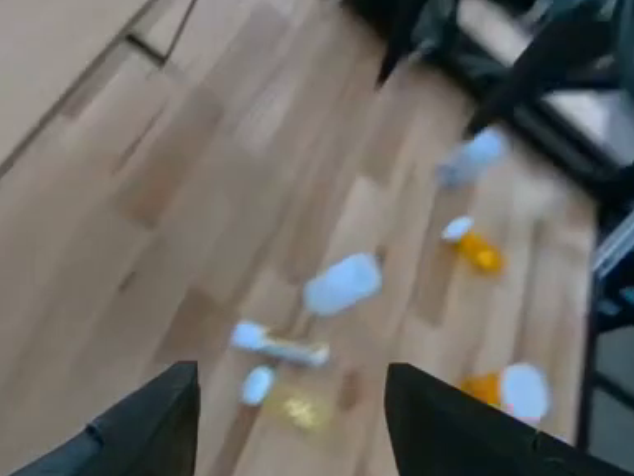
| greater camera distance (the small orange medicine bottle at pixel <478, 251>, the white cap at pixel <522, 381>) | the small orange medicine bottle |
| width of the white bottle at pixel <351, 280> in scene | 3 cm |
